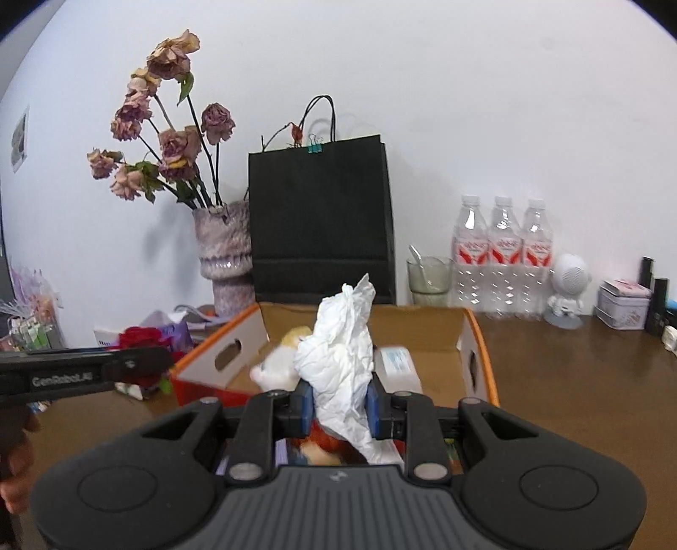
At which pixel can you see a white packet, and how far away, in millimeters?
(397, 364), 307 millimeters

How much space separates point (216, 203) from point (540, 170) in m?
0.62

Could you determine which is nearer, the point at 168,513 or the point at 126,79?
the point at 168,513

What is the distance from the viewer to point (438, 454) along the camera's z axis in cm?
6.2

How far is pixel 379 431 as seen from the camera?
0.09 meters

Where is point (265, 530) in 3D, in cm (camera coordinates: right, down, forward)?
(-1.2, 3.6, 4.0)

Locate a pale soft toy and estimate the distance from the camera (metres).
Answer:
[279,364], 0.363 metres

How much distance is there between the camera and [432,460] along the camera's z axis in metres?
0.06

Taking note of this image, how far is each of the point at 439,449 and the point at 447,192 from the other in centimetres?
56.0

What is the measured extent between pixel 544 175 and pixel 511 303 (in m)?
0.26

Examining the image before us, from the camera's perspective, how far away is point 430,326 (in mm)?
442

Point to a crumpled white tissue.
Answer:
[338, 339]

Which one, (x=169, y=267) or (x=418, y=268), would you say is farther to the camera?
(x=169, y=267)

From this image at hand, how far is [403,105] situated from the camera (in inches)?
19.58

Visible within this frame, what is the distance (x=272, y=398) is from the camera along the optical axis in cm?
9.4

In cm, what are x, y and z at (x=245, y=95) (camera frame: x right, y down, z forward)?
(-21.1, -46.7, 56.7)

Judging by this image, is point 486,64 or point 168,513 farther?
point 486,64

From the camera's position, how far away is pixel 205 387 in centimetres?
28.8

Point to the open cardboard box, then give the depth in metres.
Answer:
[480,339], 0.331 metres

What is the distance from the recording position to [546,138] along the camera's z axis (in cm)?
43.4

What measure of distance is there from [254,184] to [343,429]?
507 mm
